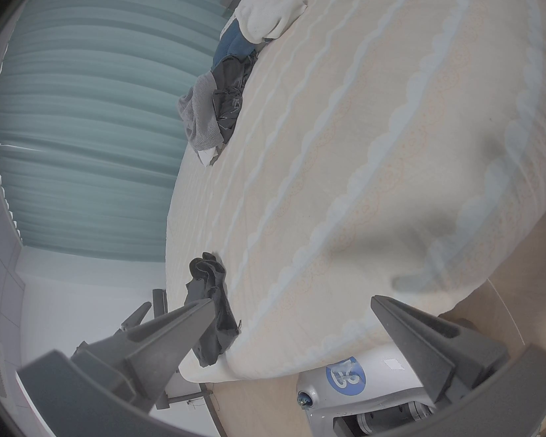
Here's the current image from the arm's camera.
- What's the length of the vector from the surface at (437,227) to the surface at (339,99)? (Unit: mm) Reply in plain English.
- From the surface at (437,227) to the surface at (339,99) it is 143 mm.
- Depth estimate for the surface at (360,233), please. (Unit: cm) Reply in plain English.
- The surface at (360,233) lies at roughly 11.5 cm from the camera.
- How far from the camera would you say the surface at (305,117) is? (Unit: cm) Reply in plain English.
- The z-distance from the camera to the surface at (305,117) is 17.6 cm.
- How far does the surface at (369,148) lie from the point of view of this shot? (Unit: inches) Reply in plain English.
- The surface at (369,148) is at a depth of 4.5 in.
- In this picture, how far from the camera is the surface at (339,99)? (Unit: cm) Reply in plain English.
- The range from the camera to the surface at (339,99) is 13.8 cm.
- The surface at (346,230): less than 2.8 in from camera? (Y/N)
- N
